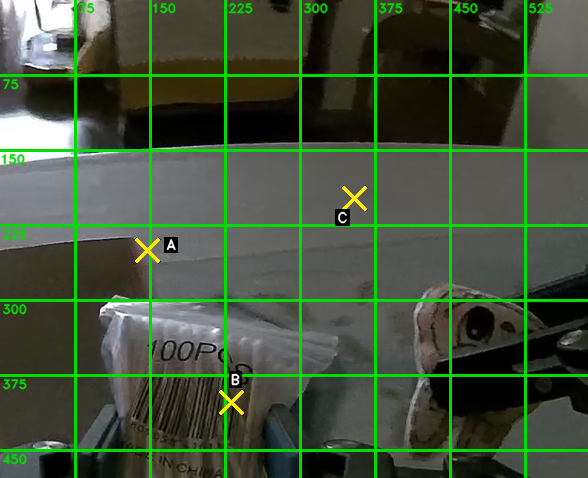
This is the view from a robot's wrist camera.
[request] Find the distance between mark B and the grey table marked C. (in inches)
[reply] about 17.4 inches
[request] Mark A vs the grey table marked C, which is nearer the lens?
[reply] mark A
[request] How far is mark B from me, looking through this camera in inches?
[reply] about 6.2 inches
